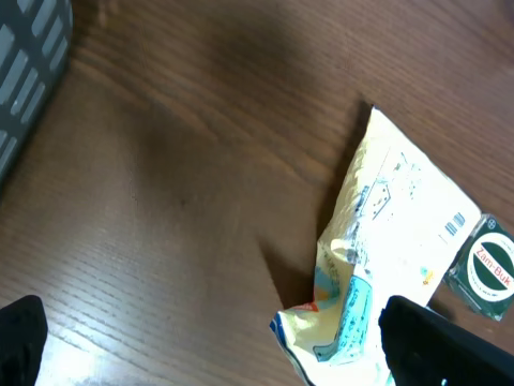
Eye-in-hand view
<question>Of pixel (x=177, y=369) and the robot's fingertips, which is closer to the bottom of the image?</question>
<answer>pixel (x=177, y=369)</answer>
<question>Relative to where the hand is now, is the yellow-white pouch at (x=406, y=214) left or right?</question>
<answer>right</answer>
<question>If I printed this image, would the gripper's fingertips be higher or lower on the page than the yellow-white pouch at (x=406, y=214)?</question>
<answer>lower</answer>
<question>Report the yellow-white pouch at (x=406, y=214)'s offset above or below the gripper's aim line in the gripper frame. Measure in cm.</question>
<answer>5.1 down</answer>
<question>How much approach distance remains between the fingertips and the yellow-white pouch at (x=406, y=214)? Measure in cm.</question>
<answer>14.5</answer>
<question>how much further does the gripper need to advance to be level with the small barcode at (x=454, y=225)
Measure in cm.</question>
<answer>15.6</answer>
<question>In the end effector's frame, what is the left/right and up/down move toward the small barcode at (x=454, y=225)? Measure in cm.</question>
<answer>18.7 right / 6.6 down</answer>
